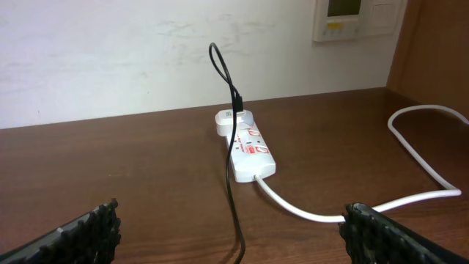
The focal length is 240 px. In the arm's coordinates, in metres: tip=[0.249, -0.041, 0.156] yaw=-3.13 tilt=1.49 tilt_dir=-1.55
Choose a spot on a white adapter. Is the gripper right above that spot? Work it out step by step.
White adapter: at (253, 162)
Where the gripper would land: below the image
Error right in the image ≈ 0.021 m
Error up in the image ≈ 0.228 m
Image right, in the arm's axes = (cos(yaw), sin(yaw)) = (cos(-3.13), sin(-3.13)) = (-1.000, -0.012)
Image up, in the arm's axes = (-sin(yaw), cos(yaw)) = (0.012, -1.000)
Move = error right × image right + error up × image up = 0.021 × (-1.000, -0.012) + 0.228 × (0.012, -1.000) = (-0.018, -0.228) m
Target = tip + move = (0.249, -0.041) + (-0.018, -0.228) = (0.231, -0.269) m
Distance to move = √((-0.018)² + (-0.228)²) = 0.229 m
Lined up (within 0.02 m)? 0.229 ≥ 0.02, so no
